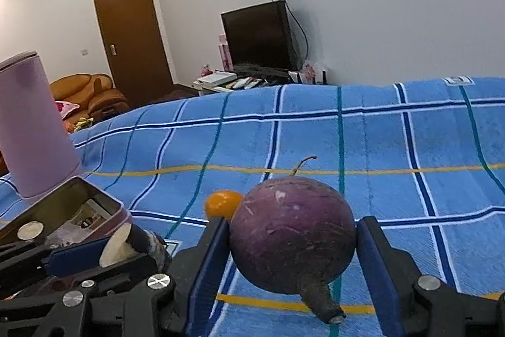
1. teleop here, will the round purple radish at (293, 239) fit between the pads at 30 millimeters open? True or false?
False.
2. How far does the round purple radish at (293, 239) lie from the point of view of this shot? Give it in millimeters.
100
